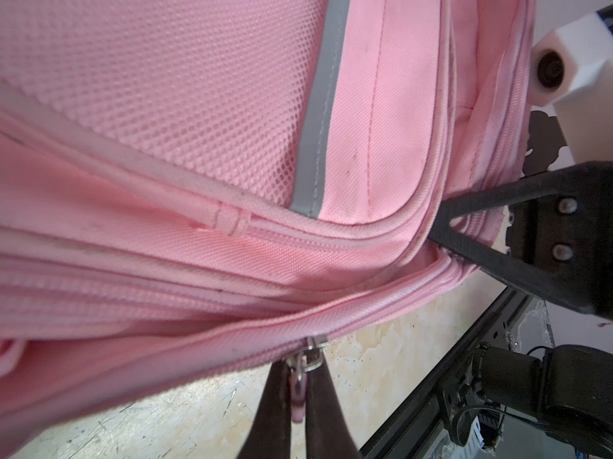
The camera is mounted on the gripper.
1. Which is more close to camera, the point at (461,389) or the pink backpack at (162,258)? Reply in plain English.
In the depth comparison of the point at (461,389) and the pink backpack at (162,258), the closer one is the pink backpack at (162,258).
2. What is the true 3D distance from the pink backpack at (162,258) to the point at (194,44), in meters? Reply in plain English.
The pink backpack at (162,258) and the point at (194,44) sit about 0.05 meters from each other.
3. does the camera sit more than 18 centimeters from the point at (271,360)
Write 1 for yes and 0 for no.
0
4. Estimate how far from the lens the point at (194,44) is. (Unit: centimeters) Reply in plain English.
The point at (194,44) lies at roughly 6 centimeters from the camera.
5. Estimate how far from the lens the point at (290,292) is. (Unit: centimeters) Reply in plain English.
The z-distance from the camera to the point at (290,292) is 9 centimeters.
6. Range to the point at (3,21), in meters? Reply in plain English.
The point at (3,21) lies at roughly 0.05 meters from the camera.
